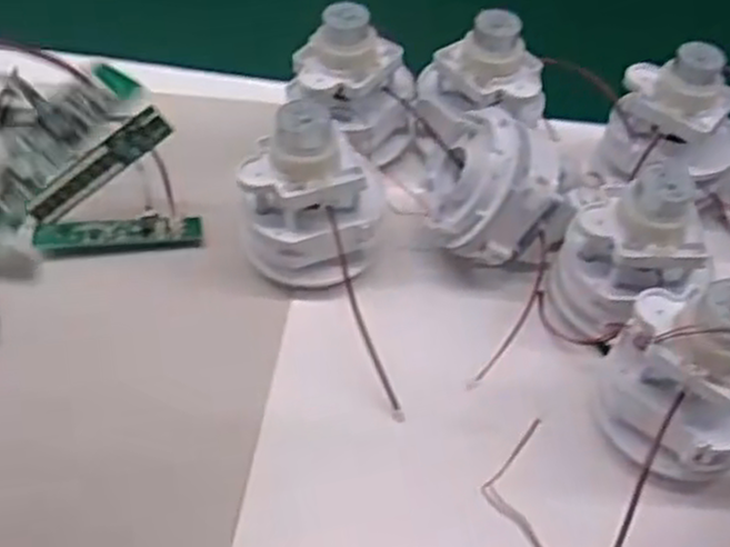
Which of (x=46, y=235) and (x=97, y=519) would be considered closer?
(x=97, y=519)

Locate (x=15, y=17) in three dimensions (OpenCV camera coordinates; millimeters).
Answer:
(-615, -450, 1482)

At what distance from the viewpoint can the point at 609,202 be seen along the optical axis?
0.38 m

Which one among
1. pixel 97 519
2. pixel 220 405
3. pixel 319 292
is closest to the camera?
pixel 97 519

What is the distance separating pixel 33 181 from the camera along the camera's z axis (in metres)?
0.24

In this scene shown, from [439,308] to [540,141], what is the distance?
0.496ft

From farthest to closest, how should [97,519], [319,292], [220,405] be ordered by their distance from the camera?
[319,292] > [220,405] > [97,519]

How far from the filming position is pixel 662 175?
0.36 metres

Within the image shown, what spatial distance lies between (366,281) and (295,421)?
0.09 meters

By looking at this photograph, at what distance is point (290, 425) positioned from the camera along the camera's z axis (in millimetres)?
358

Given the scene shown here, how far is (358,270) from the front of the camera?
41.3 centimetres

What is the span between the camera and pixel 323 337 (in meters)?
0.39

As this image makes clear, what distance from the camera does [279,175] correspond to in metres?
0.38

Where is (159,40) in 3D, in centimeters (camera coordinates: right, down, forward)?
(-42.6, -48.2, 173.9)

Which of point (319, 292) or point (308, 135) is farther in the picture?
point (319, 292)

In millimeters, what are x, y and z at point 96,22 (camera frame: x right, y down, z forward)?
(-513, -478, 1606)

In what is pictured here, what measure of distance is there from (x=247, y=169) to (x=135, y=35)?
142.3 cm

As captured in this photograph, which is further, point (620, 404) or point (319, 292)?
point (319, 292)

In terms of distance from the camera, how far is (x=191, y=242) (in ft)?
1.41

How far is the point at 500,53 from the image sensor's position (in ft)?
1.41

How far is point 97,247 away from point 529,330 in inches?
8.70

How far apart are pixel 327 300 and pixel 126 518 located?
0.452 feet

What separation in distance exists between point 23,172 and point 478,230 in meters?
0.21
